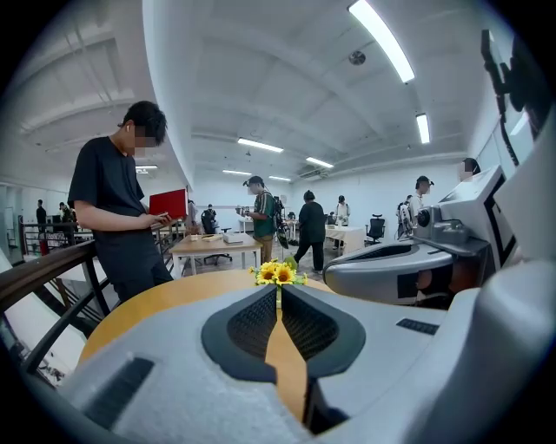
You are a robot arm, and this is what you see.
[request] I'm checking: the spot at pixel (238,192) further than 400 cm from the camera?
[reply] yes
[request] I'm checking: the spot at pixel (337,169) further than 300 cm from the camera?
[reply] yes
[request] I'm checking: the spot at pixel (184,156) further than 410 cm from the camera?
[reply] no
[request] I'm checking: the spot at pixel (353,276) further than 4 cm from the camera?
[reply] yes
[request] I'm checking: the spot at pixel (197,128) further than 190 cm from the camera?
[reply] yes
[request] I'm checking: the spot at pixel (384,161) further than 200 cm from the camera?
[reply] yes
